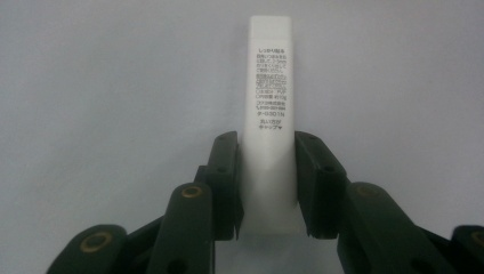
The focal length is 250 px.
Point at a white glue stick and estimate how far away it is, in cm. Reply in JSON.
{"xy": [267, 176], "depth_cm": 9.4}
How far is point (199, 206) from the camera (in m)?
0.066
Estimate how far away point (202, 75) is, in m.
0.136
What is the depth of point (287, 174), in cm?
9.4
